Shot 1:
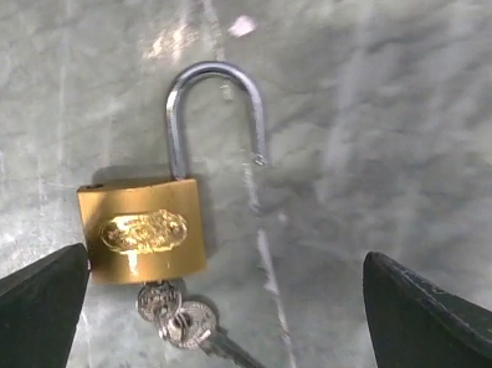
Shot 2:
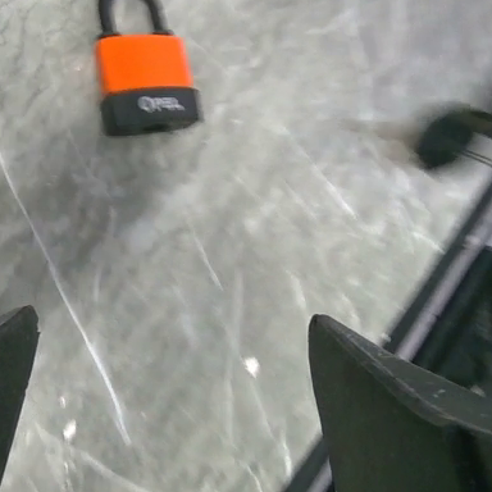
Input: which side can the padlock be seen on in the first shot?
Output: Left.
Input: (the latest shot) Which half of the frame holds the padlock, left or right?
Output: Left.
